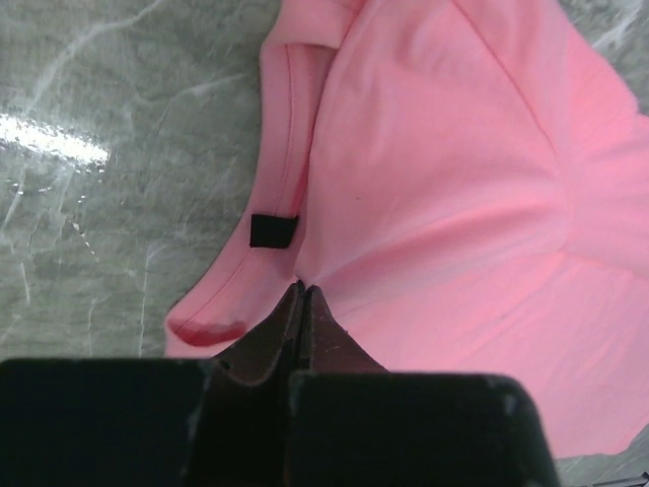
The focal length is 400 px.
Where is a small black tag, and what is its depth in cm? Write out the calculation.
Position in the image: (271, 232)
Edges: (251, 230), (293, 233)
Size in pixels = sqrt((293 - 251)^2 + (233 - 230)^2) = 42 px
Real size: about 2.0 cm
Distance from the camera = focal length * real size / size in pixels = 400 * 2.0 / 42 = 19.0 cm
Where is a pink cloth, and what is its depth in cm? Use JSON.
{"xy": [456, 149], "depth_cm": 20.7}
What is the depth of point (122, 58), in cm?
14.0
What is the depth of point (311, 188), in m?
0.189
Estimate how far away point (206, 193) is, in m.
0.175
